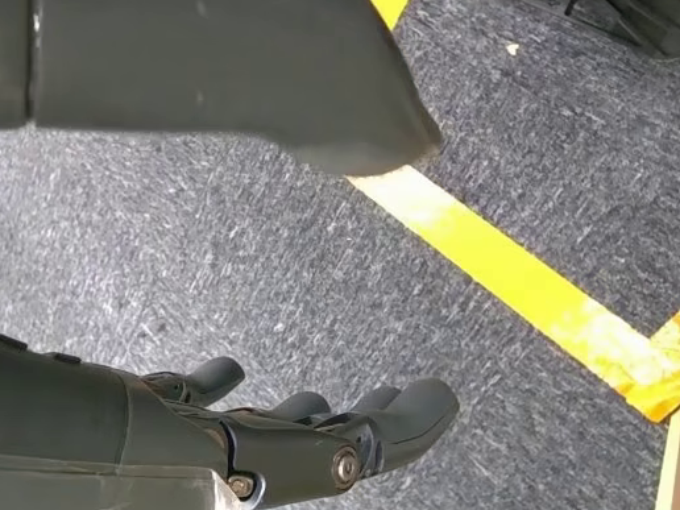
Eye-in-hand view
Input: between the point at (253, 174) and the point at (538, 384) which is further from camera
Output: The point at (253, 174).
Input: between the point at (571, 243) and the point at (15, 140) which is further from camera
Output: The point at (15, 140).
Input: between the point at (367, 501) and the point at (609, 249) which is further from camera
Output: The point at (367, 501).
Input: What's the z-distance of the point at (481, 382) from the camera? Answer in inches.
Output: 27.0 inches.
Input: Determine the distance from the point at (481, 382) to the point at (571, 243). Answer in inches.
Output: 7.7 inches.
Input: how far is it the point at (253, 174) to the point at (609, 249)
Answer in inches.
Output: 18.8 inches.
